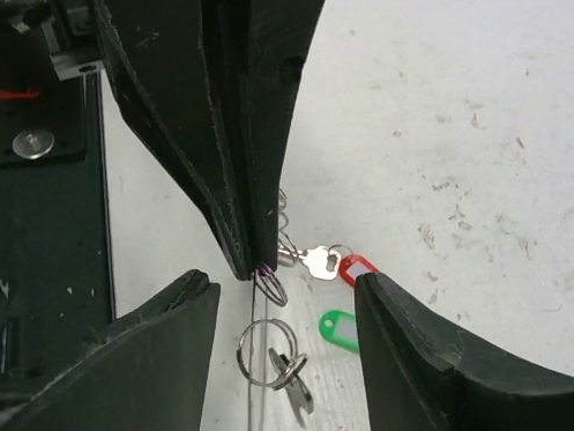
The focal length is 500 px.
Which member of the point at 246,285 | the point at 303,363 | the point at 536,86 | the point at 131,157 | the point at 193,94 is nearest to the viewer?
the point at 193,94

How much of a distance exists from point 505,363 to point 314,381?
0.799 ft

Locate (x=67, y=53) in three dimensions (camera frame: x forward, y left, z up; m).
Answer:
(0.161, 0.070, 0.052)

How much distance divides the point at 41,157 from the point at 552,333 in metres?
0.390

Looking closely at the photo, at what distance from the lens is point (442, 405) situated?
0.211ft

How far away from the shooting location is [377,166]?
40.8 cm

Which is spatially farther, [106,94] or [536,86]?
[536,86]

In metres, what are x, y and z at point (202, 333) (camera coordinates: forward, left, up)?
(0.130, 0.022, -0.031)

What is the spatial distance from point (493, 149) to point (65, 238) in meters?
0.349

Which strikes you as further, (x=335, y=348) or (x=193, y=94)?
(x=335, y=348)

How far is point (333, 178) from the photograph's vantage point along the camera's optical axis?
15.67 inches

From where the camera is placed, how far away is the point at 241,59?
0.416 ft

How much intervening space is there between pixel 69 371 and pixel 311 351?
0.847 feet

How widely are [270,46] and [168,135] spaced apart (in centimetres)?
3.5

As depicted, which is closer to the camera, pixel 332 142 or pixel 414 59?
pixel 332 142

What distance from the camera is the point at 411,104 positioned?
45.1 centimetres

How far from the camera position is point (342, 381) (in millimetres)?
310

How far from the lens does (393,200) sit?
15.34 inches

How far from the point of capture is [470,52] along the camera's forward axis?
499mm

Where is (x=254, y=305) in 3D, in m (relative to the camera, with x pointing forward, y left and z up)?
(0.330, 0.021, -0.059)

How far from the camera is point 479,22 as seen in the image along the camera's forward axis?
528 millimetres

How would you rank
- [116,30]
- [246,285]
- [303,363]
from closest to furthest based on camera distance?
[116,30] → [303,363] → [246,285]

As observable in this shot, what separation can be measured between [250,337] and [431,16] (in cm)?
39.5
